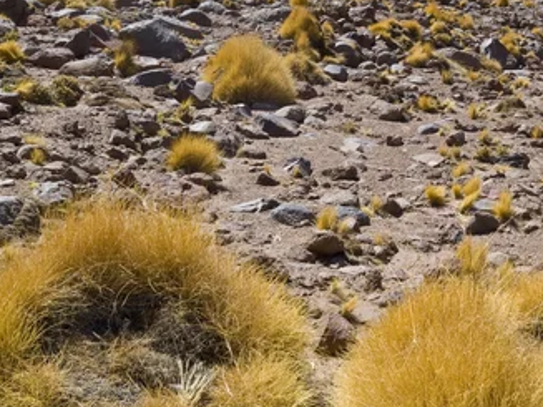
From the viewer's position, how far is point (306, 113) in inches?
357

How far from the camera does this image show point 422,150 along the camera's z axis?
27.5 feet

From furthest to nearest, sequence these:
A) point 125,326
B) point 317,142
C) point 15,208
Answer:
point 317,142, point 15,208, point 125,326

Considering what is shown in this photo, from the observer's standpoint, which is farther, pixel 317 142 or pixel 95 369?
pixel 317 142

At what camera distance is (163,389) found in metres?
3.28

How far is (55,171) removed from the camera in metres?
5.89

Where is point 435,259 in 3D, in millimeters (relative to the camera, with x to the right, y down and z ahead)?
(1137, 390, 5334)

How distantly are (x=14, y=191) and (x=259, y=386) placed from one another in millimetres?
2954

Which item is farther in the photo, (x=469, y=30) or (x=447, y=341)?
(x=469, y=30)

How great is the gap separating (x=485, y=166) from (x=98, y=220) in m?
5.11

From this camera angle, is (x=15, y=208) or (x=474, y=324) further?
(x=15, y=208)

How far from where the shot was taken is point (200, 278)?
3.81 meters

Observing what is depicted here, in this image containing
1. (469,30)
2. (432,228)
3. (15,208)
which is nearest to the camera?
(15,208)

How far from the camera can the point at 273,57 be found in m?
9.74

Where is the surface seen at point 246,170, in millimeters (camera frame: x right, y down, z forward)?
(-222, -300, 7078)

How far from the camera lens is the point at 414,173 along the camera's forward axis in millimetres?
7551

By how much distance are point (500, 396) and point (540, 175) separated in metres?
5.54

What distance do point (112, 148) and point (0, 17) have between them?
15.3 feet

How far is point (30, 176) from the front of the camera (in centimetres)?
582

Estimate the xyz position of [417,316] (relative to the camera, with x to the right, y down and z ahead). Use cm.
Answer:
(63, 49, 332)

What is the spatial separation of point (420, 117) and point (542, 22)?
31.5ft

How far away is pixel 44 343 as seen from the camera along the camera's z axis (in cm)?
340

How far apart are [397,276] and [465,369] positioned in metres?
2.35
